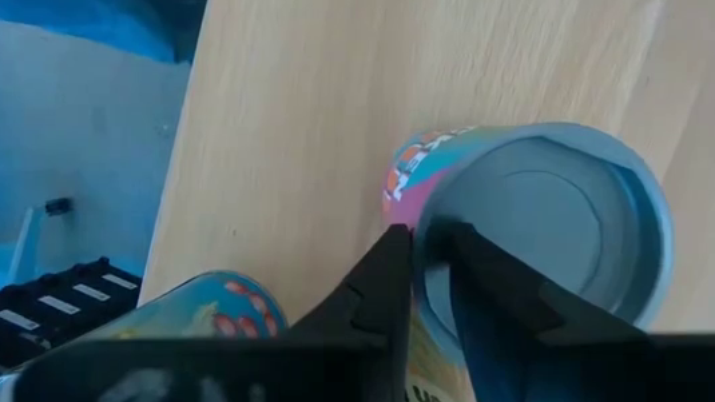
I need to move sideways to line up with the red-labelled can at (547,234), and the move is 3.3 centimetres right.
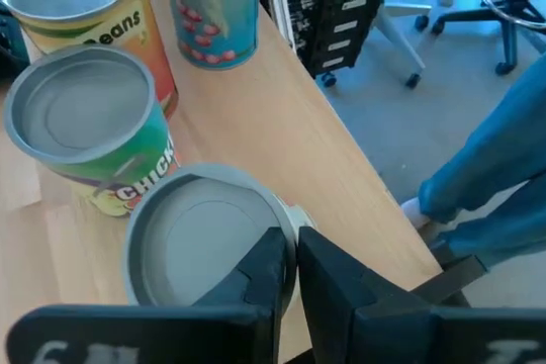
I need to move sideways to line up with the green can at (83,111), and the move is 9.0 centimetres left.
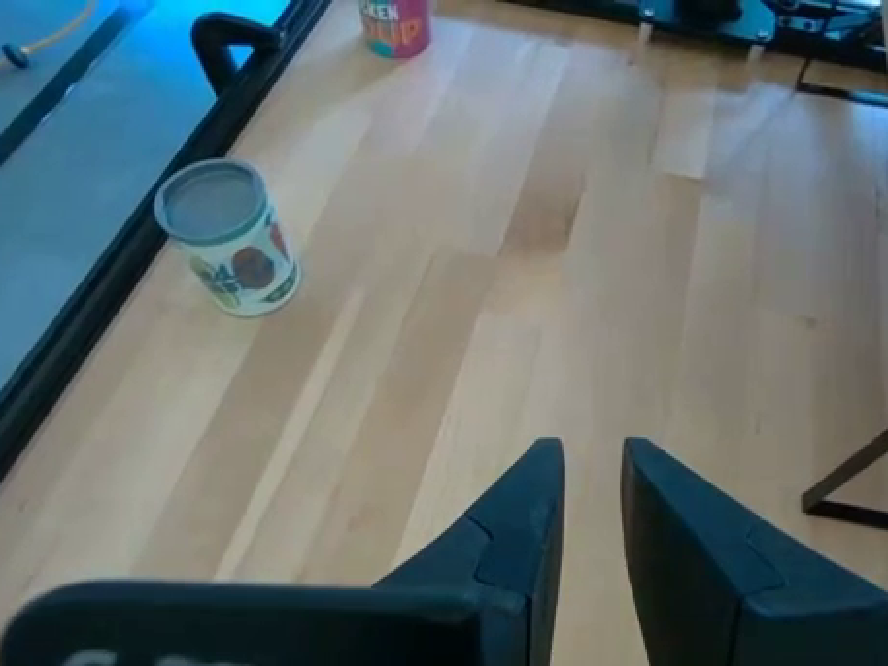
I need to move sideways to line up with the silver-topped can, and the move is 19.0 centimetres left.
